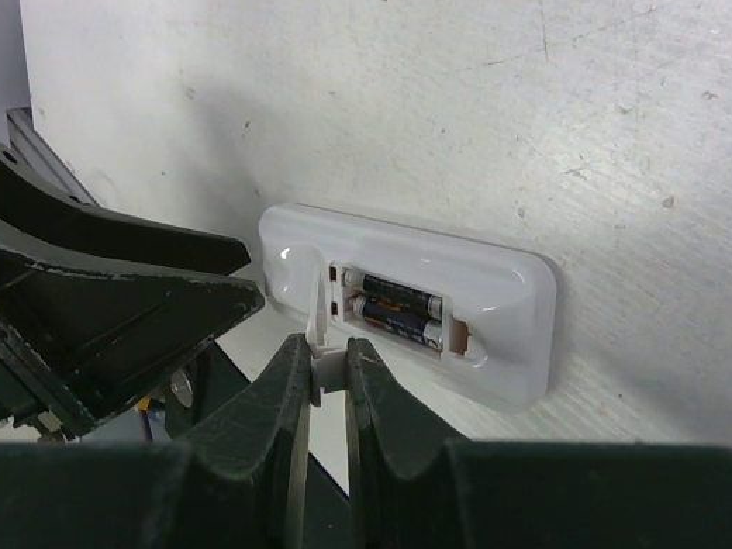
What's the depth of the spot at x=176, y=306 in this frame? I need it in m.
0.208
ok so the spot at x=35, y=161 and the spot at x=279, y=394, which one is further away from the camera in this shot
spot at x=35, y=161
Hey, which is nearer the camera, the spot at x=383, y=394 or the spot at x=511, y=259?
spot at x=383, y=394
